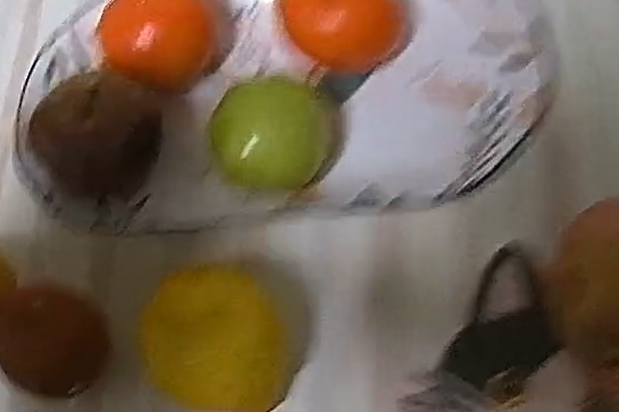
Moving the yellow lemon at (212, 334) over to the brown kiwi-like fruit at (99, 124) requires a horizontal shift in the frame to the left.
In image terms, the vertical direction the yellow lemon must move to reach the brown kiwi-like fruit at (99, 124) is up.
